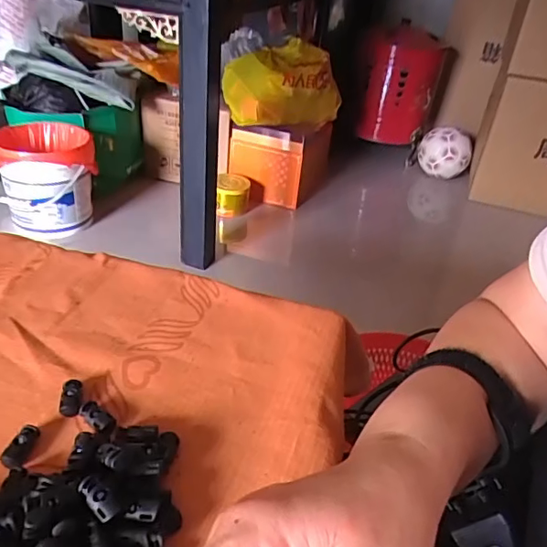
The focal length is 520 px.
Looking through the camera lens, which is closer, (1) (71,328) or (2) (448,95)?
(1) (71,328)

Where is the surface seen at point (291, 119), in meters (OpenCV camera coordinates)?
(0.061, -0.524, 1.757)

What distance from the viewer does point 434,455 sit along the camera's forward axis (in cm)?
21.2

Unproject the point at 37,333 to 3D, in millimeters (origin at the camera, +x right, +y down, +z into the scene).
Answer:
(-195, 49, 427)

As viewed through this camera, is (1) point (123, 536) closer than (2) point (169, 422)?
Yes

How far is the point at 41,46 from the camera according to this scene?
154.1 centimetres

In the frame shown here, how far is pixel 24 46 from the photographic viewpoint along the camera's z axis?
1712 mm

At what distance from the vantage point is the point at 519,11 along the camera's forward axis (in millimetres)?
2187

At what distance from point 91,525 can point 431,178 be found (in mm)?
2266

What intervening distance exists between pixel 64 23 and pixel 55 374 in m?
1.551

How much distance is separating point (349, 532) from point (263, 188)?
1.716m

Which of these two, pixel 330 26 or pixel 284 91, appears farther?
pixel 330 26

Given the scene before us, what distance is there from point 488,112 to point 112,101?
1.591m

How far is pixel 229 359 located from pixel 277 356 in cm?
4.0

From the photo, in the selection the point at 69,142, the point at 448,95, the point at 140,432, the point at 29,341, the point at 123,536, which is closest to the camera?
the point at 123,536

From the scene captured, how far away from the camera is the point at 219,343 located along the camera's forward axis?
0.440 metres

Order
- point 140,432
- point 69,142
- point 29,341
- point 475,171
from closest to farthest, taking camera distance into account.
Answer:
point 140,432 < point 29,341 < point 69,142 < point 475,171

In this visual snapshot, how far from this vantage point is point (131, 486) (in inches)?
11.48

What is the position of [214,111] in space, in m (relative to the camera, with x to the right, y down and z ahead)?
(-0.170, -0.467, 1.488)

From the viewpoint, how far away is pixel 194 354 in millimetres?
424

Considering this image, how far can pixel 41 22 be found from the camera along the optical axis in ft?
5.172

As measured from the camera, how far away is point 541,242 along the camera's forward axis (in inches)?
11.83

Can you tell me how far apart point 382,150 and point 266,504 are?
234.9cm
